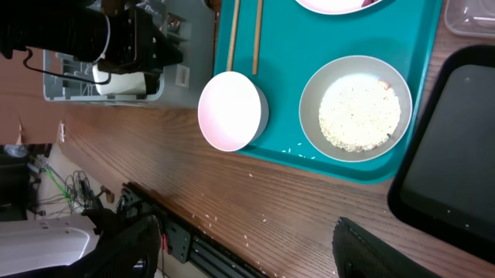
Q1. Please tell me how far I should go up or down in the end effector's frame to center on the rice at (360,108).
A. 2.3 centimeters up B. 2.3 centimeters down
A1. B

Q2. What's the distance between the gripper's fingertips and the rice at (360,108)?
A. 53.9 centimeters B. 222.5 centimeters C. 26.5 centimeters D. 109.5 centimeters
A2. C

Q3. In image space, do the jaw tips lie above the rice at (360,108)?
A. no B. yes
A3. A

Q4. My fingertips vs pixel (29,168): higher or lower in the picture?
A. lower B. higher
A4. A

